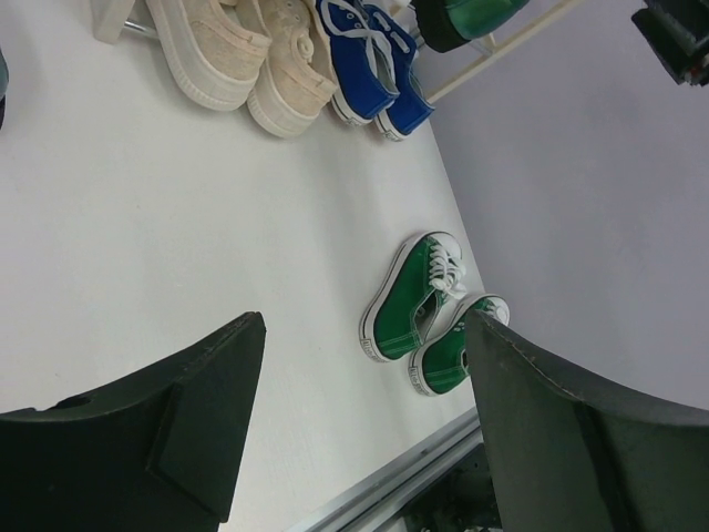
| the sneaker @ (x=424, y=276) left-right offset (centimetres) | 8.1 right |
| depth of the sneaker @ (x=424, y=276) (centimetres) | 56.6 |
